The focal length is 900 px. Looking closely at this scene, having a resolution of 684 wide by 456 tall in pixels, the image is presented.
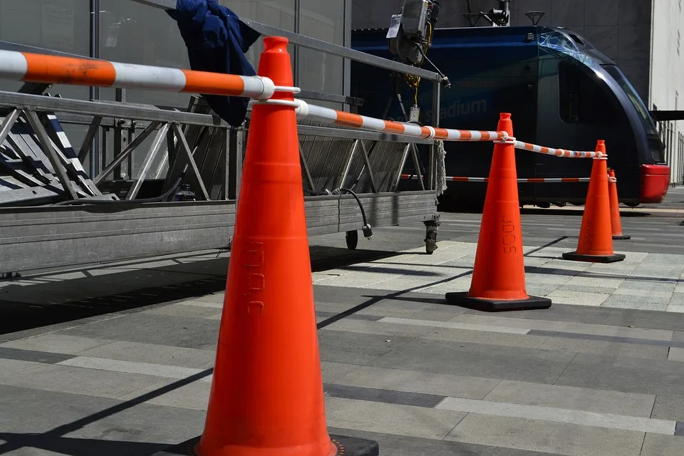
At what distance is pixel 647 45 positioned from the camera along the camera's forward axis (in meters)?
38.5

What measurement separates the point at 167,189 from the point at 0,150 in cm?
133

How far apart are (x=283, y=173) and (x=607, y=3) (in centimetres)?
3814

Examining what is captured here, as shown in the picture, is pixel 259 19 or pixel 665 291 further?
pixel 259 19

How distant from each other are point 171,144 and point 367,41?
14.5m

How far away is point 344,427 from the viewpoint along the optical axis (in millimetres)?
3705

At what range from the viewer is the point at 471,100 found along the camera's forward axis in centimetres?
2022

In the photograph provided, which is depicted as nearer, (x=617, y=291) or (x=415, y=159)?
(x=617, y=291)

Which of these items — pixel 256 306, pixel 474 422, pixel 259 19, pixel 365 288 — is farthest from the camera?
pixel 259 19

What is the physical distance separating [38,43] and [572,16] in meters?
32.9

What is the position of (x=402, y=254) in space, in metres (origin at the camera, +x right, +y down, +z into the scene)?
(0.74, 0.33, 11.01)

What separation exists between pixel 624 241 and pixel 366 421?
10.3 m

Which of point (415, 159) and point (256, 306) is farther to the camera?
point (415, 159)

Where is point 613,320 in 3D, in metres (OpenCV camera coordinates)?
(1.94, 0.66, 6.46)

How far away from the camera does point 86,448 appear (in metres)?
3.39

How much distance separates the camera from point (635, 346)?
5.54 meters

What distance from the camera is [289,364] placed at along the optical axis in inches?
121

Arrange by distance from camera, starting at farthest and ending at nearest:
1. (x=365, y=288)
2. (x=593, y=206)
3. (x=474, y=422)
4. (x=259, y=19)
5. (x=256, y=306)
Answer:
(x=259, y=19), (x=593, y=206), (x=365, y=288), (x=474, y=422), (x=256, y=306)

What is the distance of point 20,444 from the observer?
134 inches

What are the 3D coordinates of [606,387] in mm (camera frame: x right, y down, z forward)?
(1310, 792, 4477)

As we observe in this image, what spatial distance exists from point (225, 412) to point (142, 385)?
4.86ft

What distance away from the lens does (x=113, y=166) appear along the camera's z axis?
685 cm

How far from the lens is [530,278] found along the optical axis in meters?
8.73
